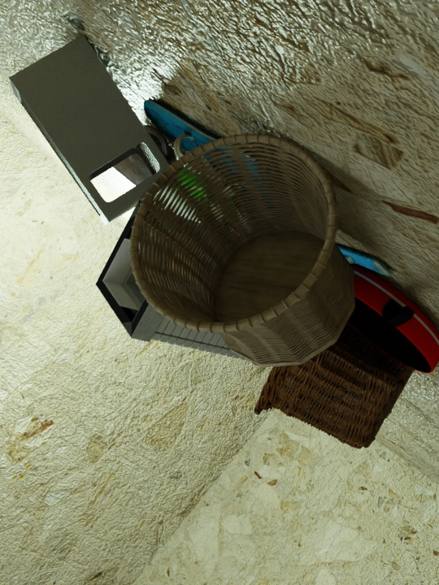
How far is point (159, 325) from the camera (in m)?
1.01
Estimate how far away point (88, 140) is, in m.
1.01
